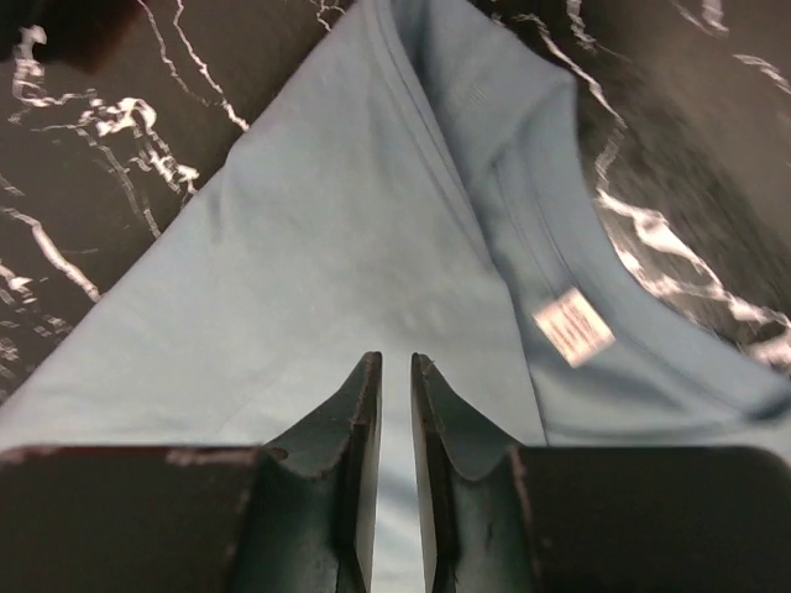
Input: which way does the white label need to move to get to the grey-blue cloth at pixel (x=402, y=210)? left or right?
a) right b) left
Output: b) left
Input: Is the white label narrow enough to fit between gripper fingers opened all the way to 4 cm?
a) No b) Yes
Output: b) Yes
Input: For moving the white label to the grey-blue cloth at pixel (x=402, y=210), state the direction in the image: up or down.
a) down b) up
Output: b) up
